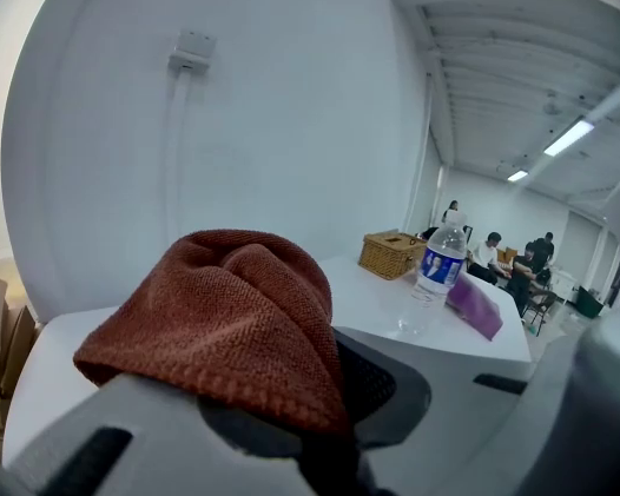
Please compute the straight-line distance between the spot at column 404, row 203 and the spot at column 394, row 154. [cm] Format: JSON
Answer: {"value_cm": 59.2}
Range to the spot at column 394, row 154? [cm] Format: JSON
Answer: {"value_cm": 100.1}
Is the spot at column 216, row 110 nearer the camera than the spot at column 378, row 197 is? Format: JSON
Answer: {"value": true}
